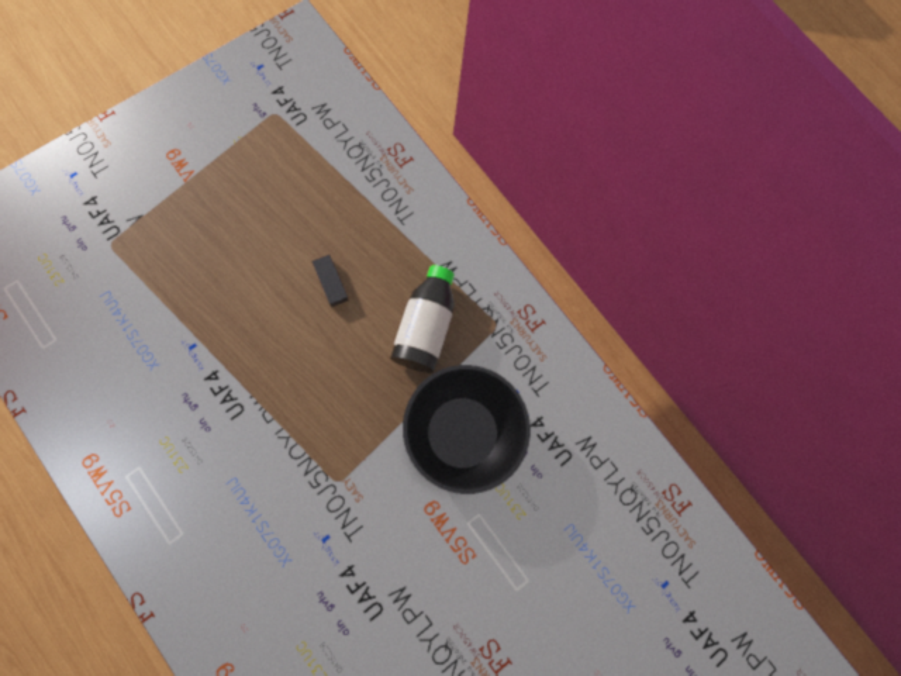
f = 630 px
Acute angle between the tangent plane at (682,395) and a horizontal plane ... 90 deg
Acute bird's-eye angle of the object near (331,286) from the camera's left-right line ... 66 deg
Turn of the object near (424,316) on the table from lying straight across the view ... 73 deg
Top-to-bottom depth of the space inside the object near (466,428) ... 0.051 meters
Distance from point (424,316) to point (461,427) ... 0.133 meters
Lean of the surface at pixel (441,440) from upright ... 90 deg
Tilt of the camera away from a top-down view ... 14 deg
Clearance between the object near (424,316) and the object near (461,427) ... 0.009 meters
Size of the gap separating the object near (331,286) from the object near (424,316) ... 0.070 meters
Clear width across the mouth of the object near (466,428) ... 0.126 meters
